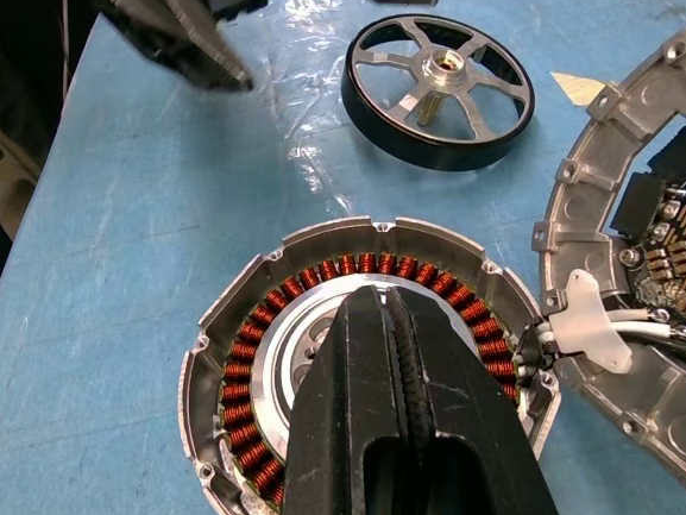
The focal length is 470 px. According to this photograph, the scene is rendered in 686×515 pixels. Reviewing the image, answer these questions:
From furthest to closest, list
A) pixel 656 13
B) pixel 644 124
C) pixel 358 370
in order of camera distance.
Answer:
pixel 656 13, pixel 644 124, pixel 358 370

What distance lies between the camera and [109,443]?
0.15m

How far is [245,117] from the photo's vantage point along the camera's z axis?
251 mm

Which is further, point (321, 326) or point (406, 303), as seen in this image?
point (321, 326)

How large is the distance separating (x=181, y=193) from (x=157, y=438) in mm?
115

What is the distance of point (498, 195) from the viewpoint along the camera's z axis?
0.20 m

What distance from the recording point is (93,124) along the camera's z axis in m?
0.27

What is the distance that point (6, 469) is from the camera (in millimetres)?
154

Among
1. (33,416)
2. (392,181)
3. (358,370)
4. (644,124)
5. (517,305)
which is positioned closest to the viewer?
(358,370)

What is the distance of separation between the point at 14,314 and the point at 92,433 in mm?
73

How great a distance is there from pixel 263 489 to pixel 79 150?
227mm

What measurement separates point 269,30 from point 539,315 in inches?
10.45

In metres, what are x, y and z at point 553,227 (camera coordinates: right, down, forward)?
(0.053, -0.007, 0.118)

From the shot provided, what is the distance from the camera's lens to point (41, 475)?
0.497 feet

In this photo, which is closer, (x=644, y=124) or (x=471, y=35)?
(x=644, y=124)

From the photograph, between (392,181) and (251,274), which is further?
(392,181)

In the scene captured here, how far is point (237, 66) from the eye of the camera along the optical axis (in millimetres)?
123

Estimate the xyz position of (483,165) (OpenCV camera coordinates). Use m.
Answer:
(0.059, -0.039, 0.199)

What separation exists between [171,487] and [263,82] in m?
0.21

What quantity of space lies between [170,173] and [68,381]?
0.11 metres

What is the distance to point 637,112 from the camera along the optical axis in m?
0.10

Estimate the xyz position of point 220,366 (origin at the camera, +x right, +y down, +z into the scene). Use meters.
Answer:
(-0.035, 0.031, 0.131)

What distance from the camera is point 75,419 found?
0.529ft
